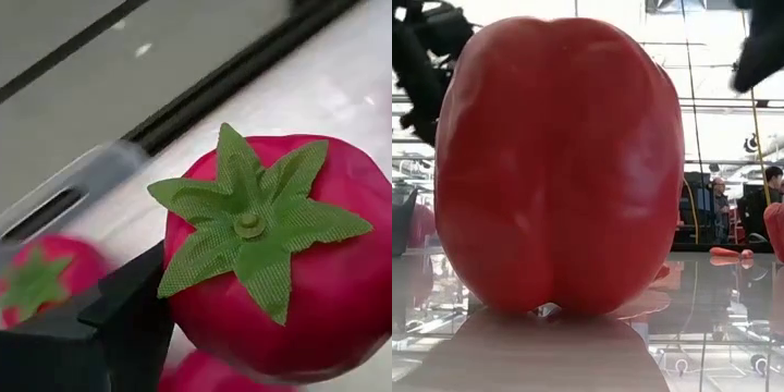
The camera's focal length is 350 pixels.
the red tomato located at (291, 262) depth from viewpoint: 3 in
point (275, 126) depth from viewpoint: 11 in
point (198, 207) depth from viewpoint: 3 in
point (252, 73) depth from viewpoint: 11 in
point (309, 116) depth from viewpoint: 11 in
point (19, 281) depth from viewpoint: 8 in
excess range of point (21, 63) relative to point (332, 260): 58 in
